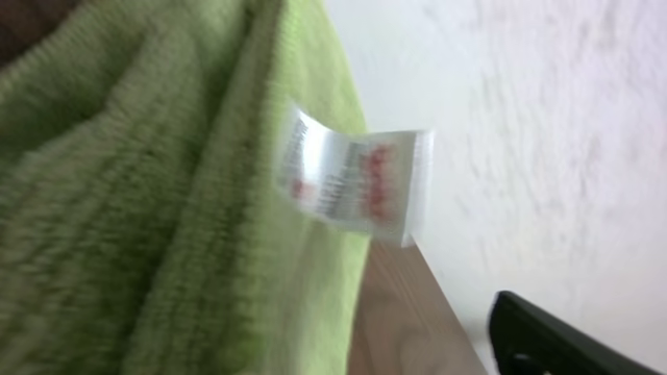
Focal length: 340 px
Q1. Is point <559, 199> nearer to the camera than point <445, 105>, or the other way round? Return JSON.
A1. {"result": "point <445, 105>"}

Q2. Estimate the distance between the camera and point <429, 304>. In cm, please. Return JSON.
A2. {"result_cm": 40.2}

Q3. Tell me which of point <567, 63> and point <367, 354> sits nearer to the lens. Return JSON.
A3. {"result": "point <567, 63>"}

Q4. Camera distance of point <392, 345>, in cm? Return JSON.
A4. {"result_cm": 28.6}

Q5. What is the Euclidean distance between point <367, 354> and point <429, 304>, in cm? Return JSON.
A5. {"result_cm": 18.4}

Q6. Using depth, how far is point <567, 63> from point <445, 105>, in cm? Return JSON.
A6. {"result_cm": 7.2}

Q7. What depth does the camera see point <568, 91> at, in cm? Return JSON.
A7. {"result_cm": 21.1}

